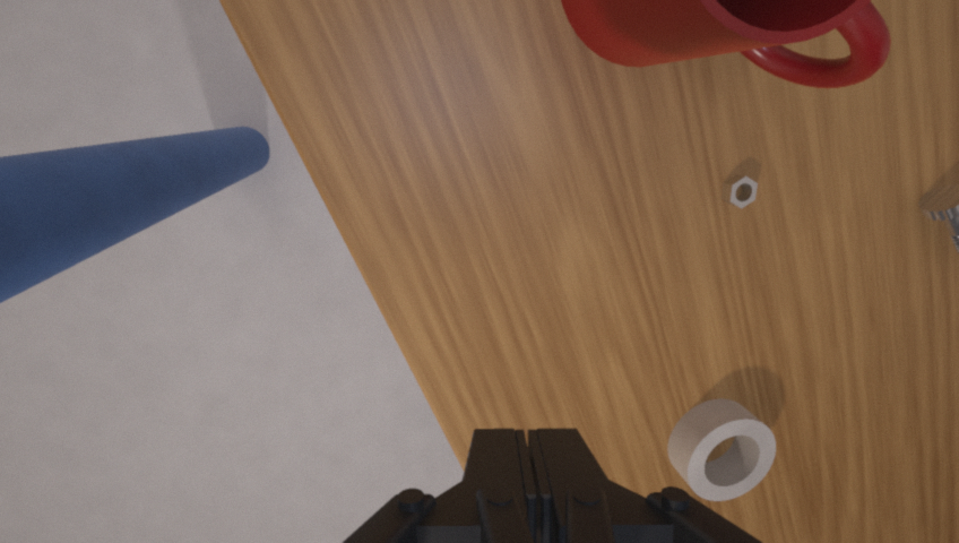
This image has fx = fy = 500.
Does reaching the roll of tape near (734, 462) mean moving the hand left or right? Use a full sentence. The side of the gripper that the roll of tape near (734, 462) is on is the right.
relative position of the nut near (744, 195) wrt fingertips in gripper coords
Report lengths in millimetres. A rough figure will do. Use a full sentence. My fingers reach the nut near (744, 195) once I move 112 mm to the right, 65 mm up and 123 mm forward.
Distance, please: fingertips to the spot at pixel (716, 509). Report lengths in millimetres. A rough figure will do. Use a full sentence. From the end effector fingertips to the spot at pixel (716, 509) it is 241 mm.
